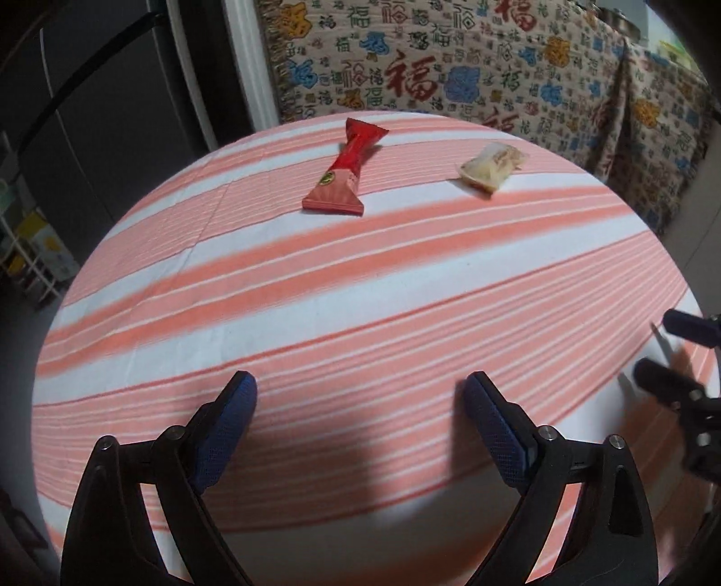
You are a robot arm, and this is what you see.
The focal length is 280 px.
estimated 3D distance, the surface at <453, 208> to the surface at <356, 237> = 7.8 cm
measured depth of the surface at <538, 143> = 57.5 cm
dist the surface at <280, 191> to the surface at <538, 143> = 76.6 cm
